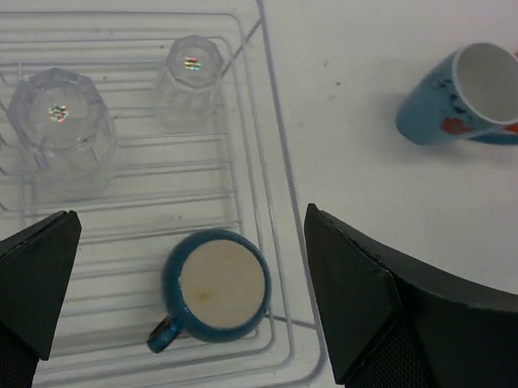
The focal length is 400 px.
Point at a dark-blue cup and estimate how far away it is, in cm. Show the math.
Pixel: (215, 273)
Edge pixels: (196, 232), (213, 341)
Apparent span = √((213 - 196)² + (341 - 232)²) = 110 px
Actual span ≈ 7.8 cm
Depth = focal length × actual span / apparent span = 400 × 7.8 / 110 = 28.4 cm
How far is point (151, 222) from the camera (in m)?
0.37
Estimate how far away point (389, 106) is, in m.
0.45
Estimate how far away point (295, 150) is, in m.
0.42
